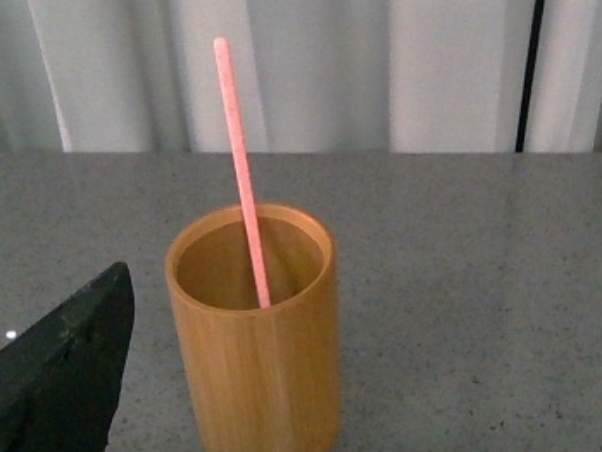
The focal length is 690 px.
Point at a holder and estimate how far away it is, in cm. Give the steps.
Pixel: (257, 371)
Edge pixels: (181, 347), (338, 341)
Apparent span = sqrt((338 - 181)^2 + (347 - 341)^2) = 157 px
Actual span ≈ 7.6 cm
Depth = focal length * actual span / apparent span = 690 * 7.6 / 157 = 33.4 cm
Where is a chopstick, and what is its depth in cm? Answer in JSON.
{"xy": [244, 173], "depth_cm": 35.5}
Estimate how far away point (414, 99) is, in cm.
62.6
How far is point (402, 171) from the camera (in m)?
0.619
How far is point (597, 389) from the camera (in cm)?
41.3
